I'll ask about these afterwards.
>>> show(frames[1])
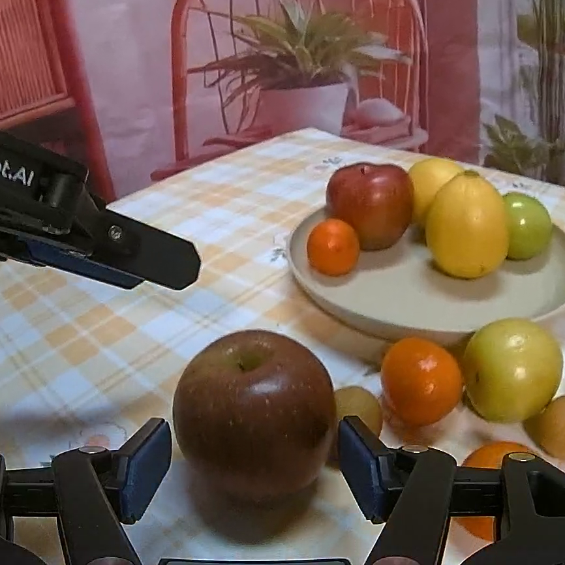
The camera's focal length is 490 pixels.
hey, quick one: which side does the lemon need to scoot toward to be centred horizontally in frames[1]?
left
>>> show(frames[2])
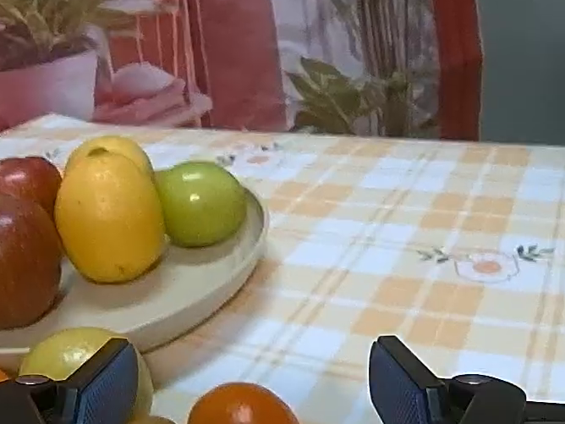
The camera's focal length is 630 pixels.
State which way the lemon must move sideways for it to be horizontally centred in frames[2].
right
